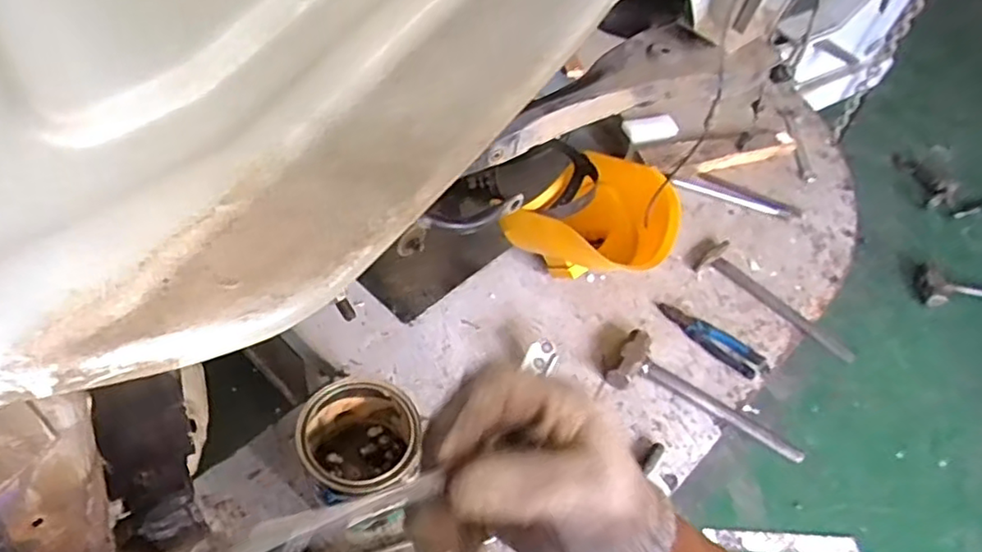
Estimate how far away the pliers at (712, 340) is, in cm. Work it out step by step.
Edges: (657, 302), (765, 372)
Real size parallel to the image plane ≈ 22.6 cm
Size in pixels = √((765 − 657)² + (372 − 302)²) = 129 px
Focal length ≈ 650 px
Distance = focal length × real size / size in pixels = 650 × 22.6 / 129 = 113.9 cm
